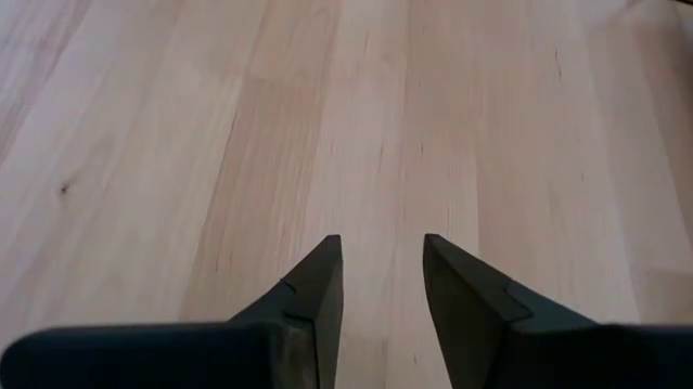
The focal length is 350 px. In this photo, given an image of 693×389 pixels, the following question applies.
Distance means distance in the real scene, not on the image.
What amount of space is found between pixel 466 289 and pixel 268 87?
0.165 meters

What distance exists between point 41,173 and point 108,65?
0.218ft

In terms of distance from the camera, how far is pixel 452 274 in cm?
8.2

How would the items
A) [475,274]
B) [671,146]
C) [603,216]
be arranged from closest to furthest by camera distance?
[475,274] → [603,216] → [671,146]

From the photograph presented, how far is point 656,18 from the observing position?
11.63 inches

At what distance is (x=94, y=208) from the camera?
15.9cm

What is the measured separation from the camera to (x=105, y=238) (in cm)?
15.6

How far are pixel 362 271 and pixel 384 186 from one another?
0.156 ft

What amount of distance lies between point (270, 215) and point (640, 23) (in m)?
0.338

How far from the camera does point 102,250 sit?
0.154m

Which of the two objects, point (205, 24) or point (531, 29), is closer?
point (205, 24)

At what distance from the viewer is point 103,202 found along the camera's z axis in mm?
161

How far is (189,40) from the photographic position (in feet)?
0.663

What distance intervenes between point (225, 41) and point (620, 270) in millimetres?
263

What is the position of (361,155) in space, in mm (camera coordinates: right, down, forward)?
(8, -22, 195)

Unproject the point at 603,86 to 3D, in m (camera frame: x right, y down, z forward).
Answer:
(0.186, -0.078, 0.254)

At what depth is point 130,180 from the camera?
16.7 cm

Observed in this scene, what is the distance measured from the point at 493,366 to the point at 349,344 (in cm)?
10.3

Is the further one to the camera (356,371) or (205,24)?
(205,24)

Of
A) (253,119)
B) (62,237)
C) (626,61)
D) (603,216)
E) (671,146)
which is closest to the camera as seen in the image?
(62,237)

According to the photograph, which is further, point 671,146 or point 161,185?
point 671,146

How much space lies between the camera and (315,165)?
188 mm

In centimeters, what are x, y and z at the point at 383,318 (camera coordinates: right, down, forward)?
(1.7, 5.8, 16.6)
